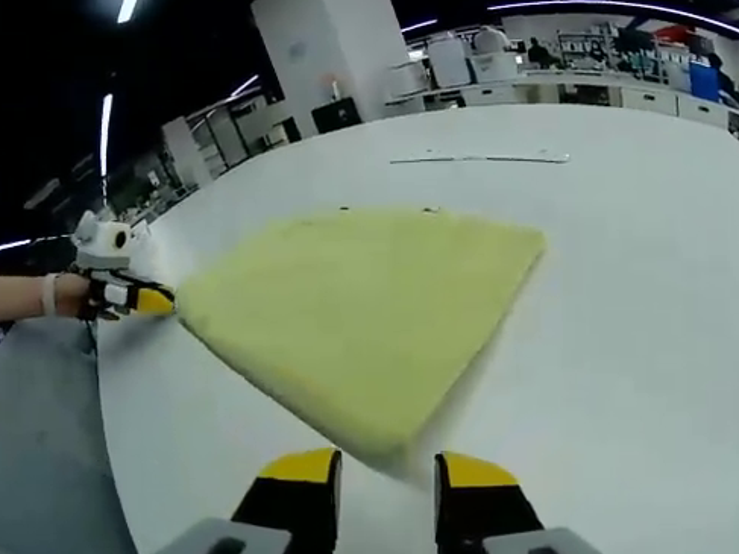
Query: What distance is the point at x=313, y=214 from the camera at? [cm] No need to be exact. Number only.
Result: 42
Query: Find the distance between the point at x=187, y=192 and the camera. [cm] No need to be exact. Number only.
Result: 542
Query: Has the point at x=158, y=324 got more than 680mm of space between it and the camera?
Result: No.
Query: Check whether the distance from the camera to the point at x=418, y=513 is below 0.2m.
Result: Yes.
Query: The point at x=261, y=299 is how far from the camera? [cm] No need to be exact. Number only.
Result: 27
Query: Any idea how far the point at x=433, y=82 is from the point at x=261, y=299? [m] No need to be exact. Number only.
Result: 2.57
